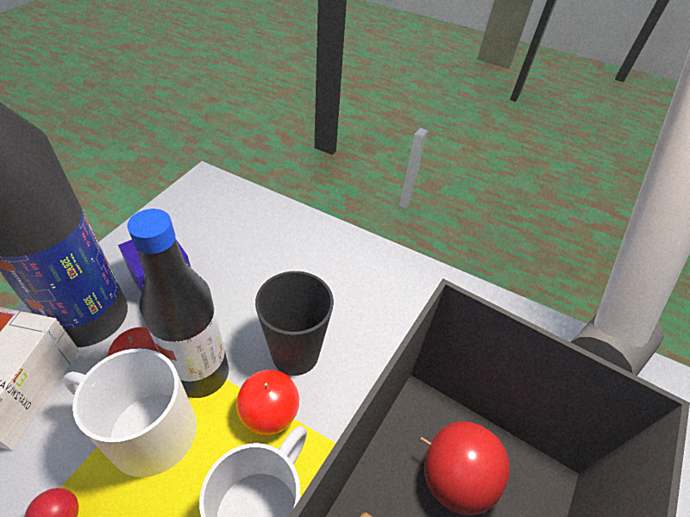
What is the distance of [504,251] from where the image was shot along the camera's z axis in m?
1.72

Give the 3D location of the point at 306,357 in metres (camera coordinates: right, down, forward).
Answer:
(-0.040, 0.102, 0.478)

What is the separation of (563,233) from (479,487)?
5.345 feet

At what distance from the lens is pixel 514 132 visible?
225.7 cm

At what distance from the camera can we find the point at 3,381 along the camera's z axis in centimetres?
41.8

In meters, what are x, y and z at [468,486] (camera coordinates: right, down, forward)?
(0.103, 0.190, 0.382)

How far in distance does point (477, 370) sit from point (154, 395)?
0.33 metres

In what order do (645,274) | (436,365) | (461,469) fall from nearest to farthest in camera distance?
1. (645,274)
2. (461,469)
3. (436,365)

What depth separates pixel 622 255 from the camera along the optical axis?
0.34 metres

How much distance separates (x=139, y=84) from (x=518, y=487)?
246.2 cm

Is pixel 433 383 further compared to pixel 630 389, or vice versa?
pixel 433 383

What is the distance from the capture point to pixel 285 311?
510mm

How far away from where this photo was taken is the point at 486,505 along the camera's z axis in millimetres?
388

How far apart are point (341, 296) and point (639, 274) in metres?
0.34

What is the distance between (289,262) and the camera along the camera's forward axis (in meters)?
0.62

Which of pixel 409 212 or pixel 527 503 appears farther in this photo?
pixel 409 212

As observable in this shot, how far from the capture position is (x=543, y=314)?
0.59m
